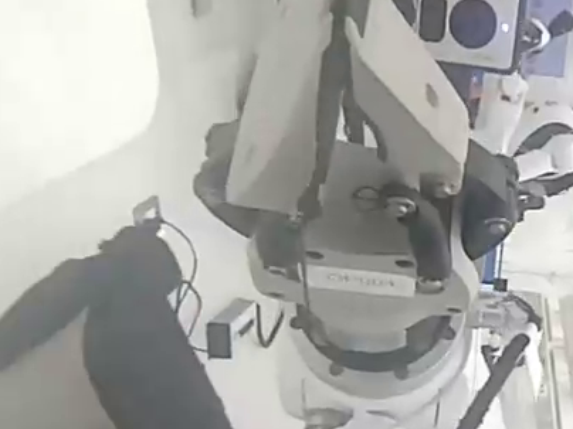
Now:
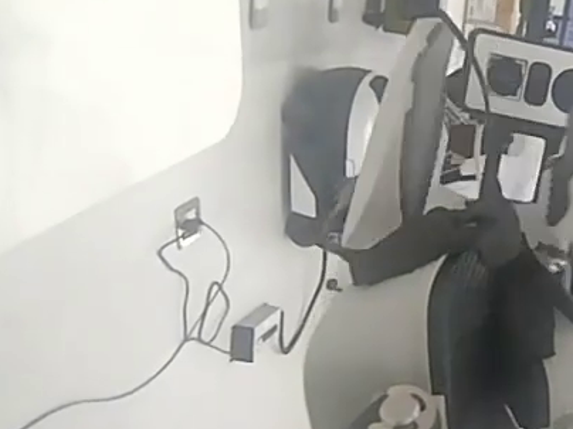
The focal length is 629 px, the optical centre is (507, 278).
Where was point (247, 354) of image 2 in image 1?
[225, 351]
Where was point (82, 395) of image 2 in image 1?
hidden
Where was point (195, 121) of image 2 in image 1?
[104, 114]
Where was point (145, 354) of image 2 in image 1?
hidden
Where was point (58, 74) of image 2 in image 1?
out of view
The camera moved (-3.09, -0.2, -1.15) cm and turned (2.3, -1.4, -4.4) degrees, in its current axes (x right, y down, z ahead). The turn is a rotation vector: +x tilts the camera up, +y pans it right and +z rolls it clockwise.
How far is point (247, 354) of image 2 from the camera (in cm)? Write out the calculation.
Same point in image 1: (225, 351)
Lens distortion: small
With the camera's turn undone = (225, 351) rotated by (-2.3, 1.4, 4.4) degrees = (236, 355)
Disparity in x = 236 - 247 = -11 px
Pixels from centre = 236 - 507 = -271 px
Depth = (focal length * move right - pixels from centre * move ahead) / disparity = (629 * (-3.09) - (-271) * (-1.15)) / (-11) = (-1943.61 - 311.65) / (-11) = -2255.26 / (-11) = 205.0 cm
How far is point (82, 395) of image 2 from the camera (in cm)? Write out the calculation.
Same point in image 1: hidden, so can't triangulate
Depth: about 140.4 cm
